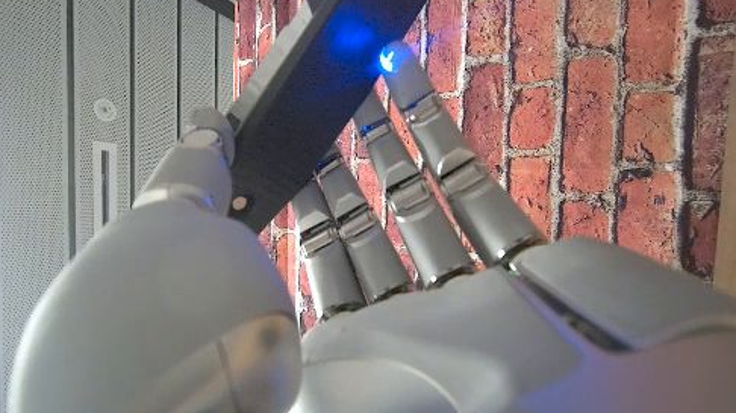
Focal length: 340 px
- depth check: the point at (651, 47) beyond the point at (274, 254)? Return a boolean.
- false
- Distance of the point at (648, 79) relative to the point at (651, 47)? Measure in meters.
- They're about 0.038m apart.
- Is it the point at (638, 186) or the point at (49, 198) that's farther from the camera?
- Probably the point at (49, 198).
